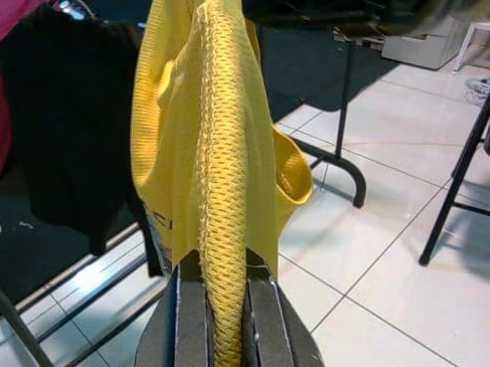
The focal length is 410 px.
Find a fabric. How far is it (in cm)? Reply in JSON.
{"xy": [219, 179], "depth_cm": 8.3}
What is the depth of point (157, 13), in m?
0.164
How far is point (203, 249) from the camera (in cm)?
8.1
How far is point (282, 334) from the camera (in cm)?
7.1
